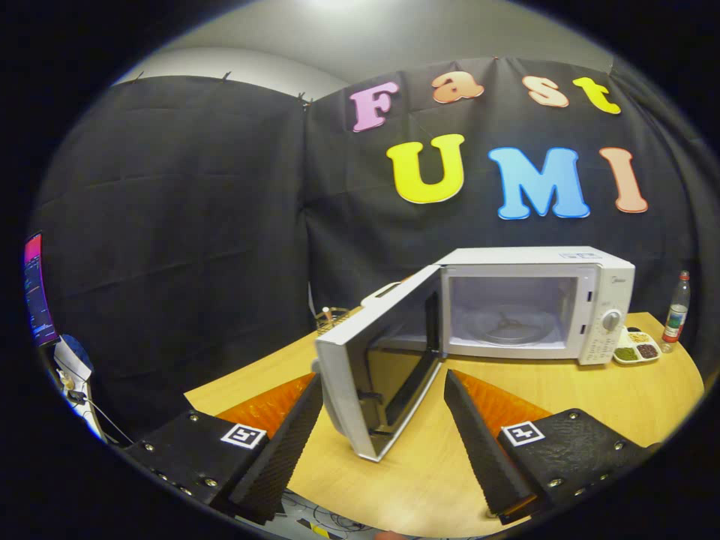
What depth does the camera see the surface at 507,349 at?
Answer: 40.2 cm.
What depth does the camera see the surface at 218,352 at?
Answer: 77.8 cm.
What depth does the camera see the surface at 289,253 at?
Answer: 105.2 cm.
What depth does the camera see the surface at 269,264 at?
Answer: 97.7 cm.
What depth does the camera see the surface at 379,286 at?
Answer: 100.9 cm.
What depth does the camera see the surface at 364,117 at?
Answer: 93.7 cm.
